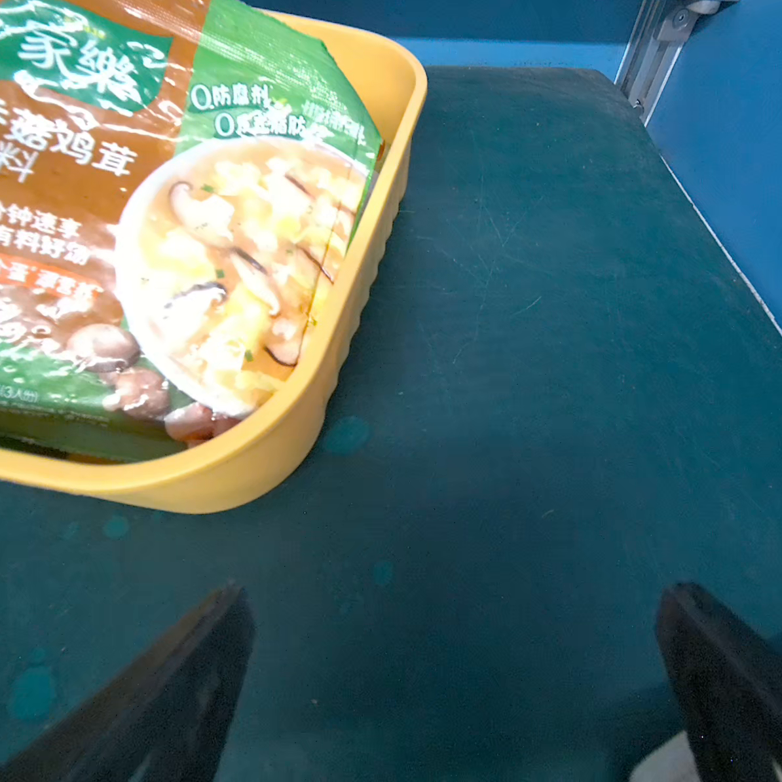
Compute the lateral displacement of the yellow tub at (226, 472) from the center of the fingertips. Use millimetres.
63 mm to the left.

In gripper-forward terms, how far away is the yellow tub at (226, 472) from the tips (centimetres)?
Roughly 3.6 cm.

